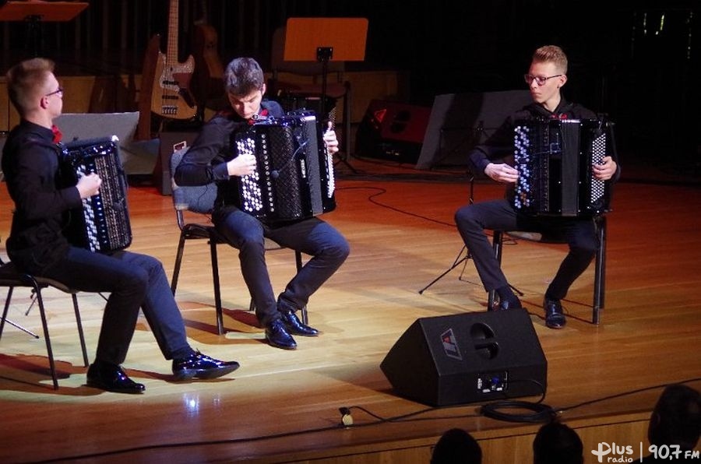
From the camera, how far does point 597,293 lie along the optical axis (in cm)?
998

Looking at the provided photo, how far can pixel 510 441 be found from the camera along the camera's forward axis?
7.46 metres

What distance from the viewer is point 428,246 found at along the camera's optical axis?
1267 cm

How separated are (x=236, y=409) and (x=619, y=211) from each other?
23.8ft

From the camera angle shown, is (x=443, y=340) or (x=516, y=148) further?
(x=516, y=148)

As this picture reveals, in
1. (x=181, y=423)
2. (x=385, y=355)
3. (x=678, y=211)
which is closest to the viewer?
(x=181, y=423)

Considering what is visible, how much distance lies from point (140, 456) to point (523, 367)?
1.76 m

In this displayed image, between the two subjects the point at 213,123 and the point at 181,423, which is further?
the point at 213,123

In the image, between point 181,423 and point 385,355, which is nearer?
point 181,423

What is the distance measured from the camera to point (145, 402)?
8.06 meters

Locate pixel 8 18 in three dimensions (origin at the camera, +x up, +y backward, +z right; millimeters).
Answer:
(1534, -15377, -2456)

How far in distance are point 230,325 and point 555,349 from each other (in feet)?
5.05

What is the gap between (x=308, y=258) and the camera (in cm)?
1225

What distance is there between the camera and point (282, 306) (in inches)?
380

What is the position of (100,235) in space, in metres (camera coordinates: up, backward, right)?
(-0.01, -8.20, -0.96)

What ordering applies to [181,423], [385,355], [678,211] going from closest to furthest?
[181,423] < [385,355] < [678,211]

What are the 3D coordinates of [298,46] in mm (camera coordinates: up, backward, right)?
(1358, -15674, -379)

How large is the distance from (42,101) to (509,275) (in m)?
4.29

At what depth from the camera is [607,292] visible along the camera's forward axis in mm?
11032

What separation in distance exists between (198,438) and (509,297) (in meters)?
2.93

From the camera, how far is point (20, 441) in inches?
288

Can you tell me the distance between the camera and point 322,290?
1099 cm

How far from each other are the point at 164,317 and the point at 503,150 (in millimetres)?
2563
